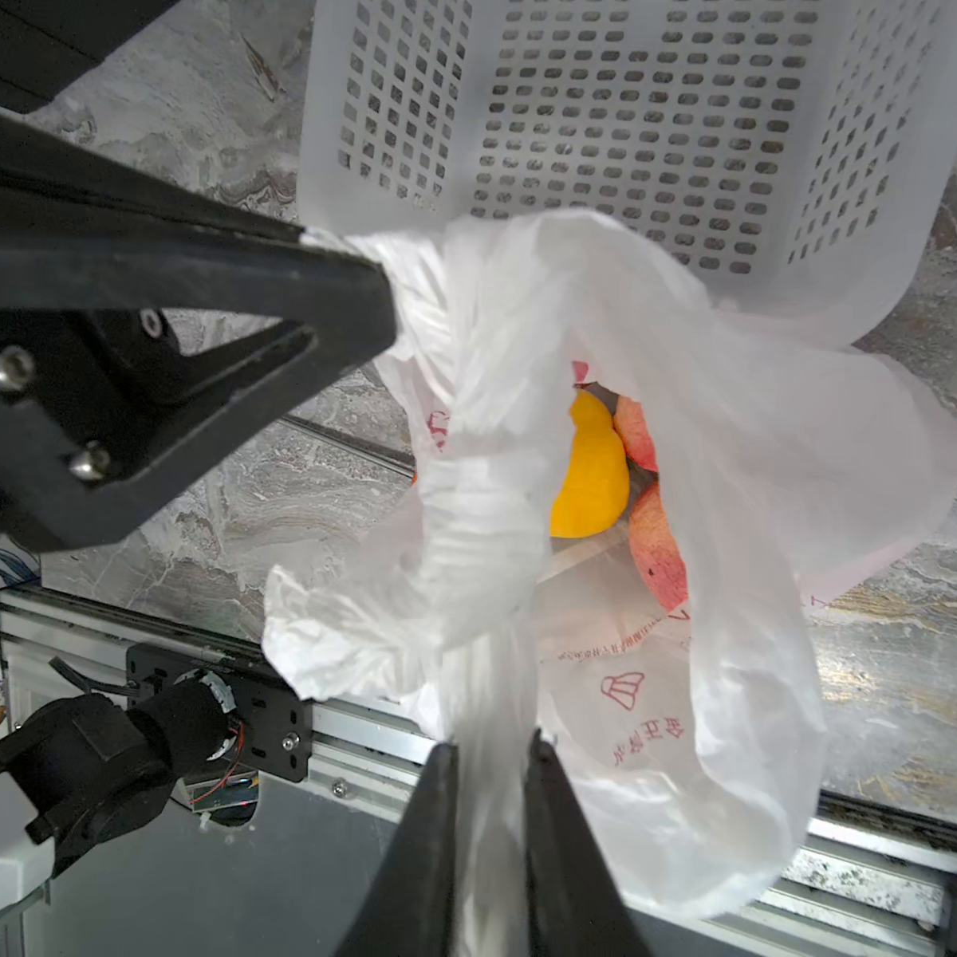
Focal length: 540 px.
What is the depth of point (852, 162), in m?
0.240
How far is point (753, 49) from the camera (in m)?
0.286
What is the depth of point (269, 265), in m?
0.097
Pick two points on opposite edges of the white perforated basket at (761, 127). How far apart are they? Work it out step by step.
True size ≈ 26.7 cm
Opposite edges: (302, 163), (951, 163)
Apparent size = 951 - 302 = 649 px
